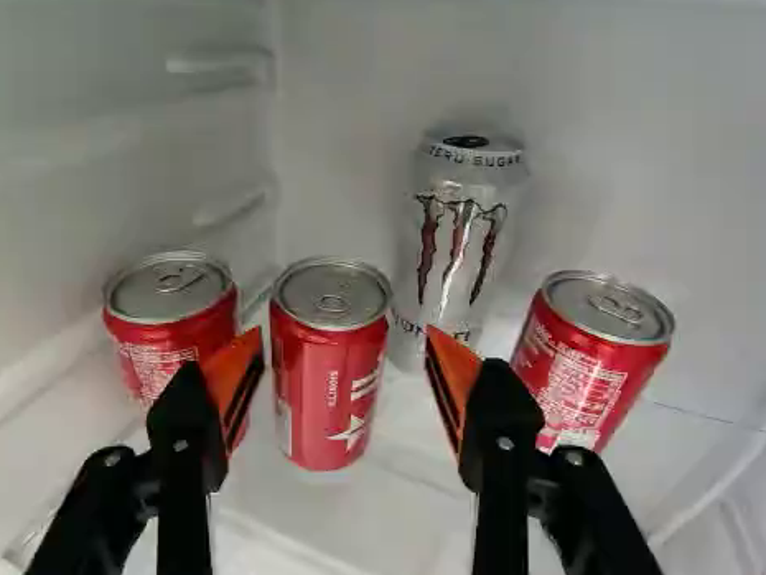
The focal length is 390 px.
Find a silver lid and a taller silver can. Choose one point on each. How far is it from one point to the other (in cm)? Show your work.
Silver lid: pixel (170, 290), depth ~ 17.3 cm
Taller silver can: pixel (460, 244), depth ~ 20.9 cm
Difference across the image ~ 14.0 cm
Depth difference = 20.9 - 17.3 = 3.6 cm
Straight-line distance = sqrt(difference across the image**2 + depth difference**2) = sqrt(14.0**2 + 3.6**2) = 14.5 cm
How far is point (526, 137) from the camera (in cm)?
23.7
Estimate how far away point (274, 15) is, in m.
0.252
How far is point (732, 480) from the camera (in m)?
0.276
